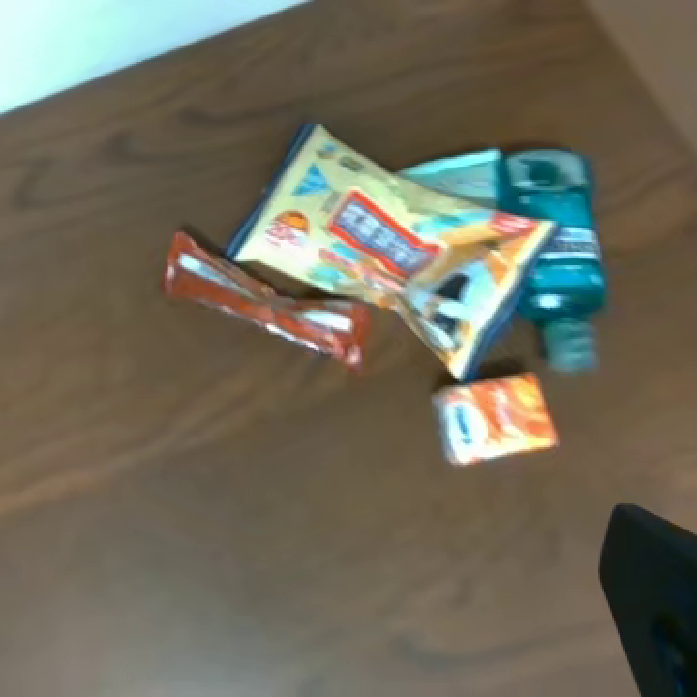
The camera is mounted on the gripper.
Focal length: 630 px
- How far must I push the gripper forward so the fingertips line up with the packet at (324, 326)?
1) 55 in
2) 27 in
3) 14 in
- 3
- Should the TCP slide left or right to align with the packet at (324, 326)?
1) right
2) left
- 1
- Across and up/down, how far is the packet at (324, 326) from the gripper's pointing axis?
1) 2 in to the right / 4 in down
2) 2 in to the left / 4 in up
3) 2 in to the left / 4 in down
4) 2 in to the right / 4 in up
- 1
